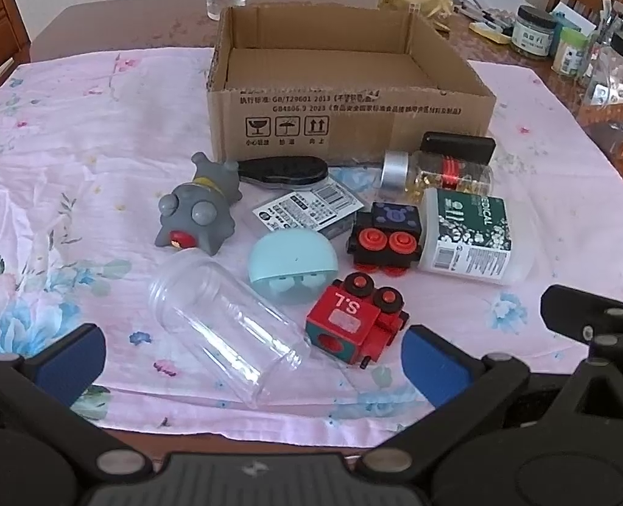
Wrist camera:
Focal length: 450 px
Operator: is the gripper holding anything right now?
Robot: no, it's empty
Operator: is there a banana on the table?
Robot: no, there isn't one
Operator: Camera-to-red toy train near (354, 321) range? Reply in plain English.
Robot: The z-distance from the camera to the red toy train near (354, 321) is 26.3 centimetres.
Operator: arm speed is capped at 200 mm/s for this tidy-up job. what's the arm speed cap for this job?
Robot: the arm speed is capped at 200 mm/s.
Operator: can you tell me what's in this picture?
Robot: an open cardboard box sits on a floral cloth behind a mix of small things, including a grey animal toy, a clear jar, red and black toy train pieces and some bottles.
